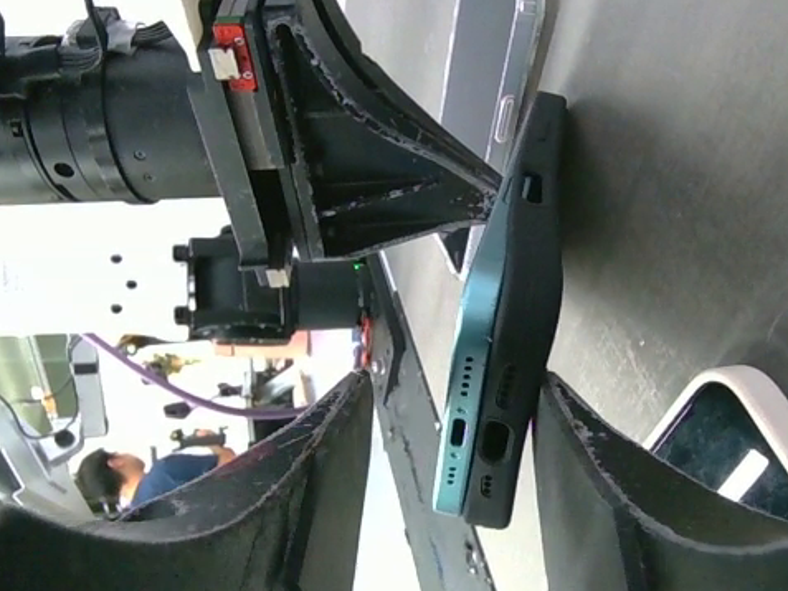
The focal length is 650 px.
Relative to the camera, the white-rimmed handset at (749,466) sits at a depth of 6.0 inches.
The forward distance from the fingertips along the gripper's pointing direction to the black phone case at (539,175) is 2.4 inches.
Relative to the end effector, the black phone case at (539,175) falls on the right.
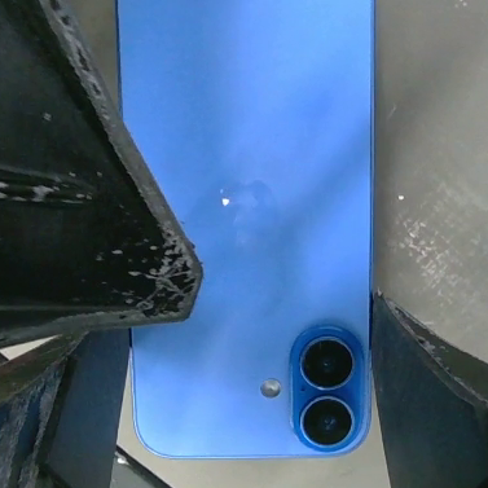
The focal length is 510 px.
Relative to the camera, the blue phone at (242,158) sits at a depth of 5.5 inches.
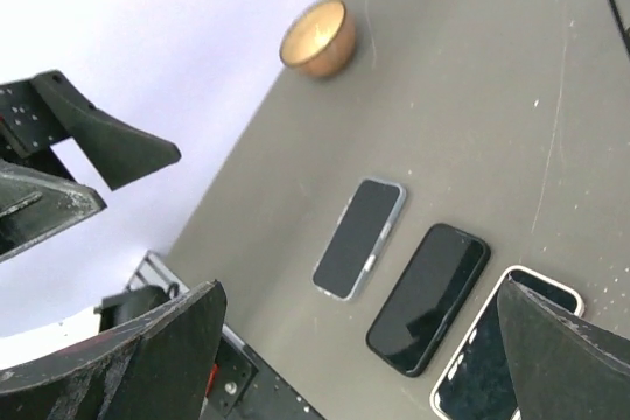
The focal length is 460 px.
Relative to the camera, the bare black phone at (428,295) sits at a depth of 18.0 inches.
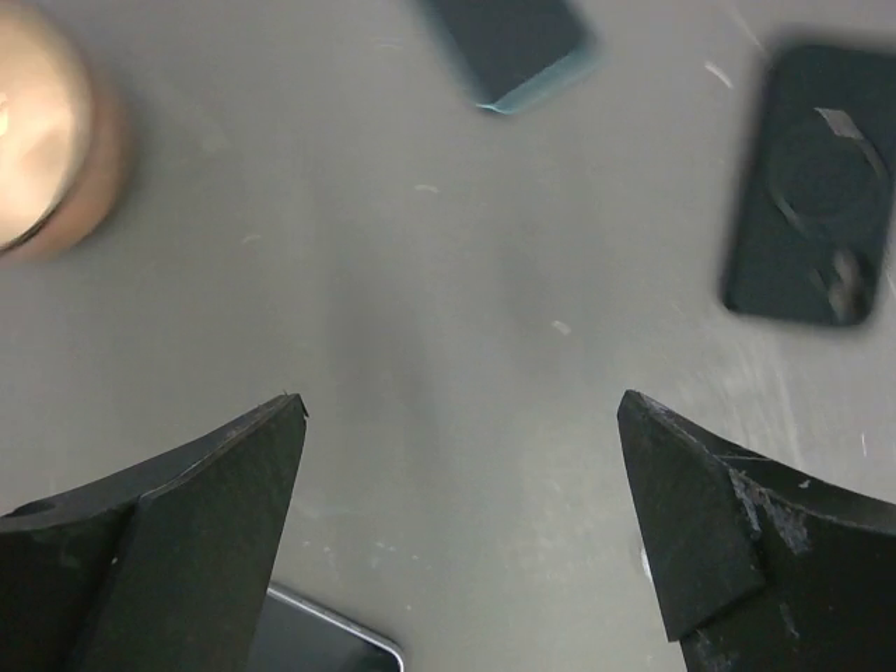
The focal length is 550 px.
Relative to the camera, the black phone case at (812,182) sits at a depth of 10.9 inches.
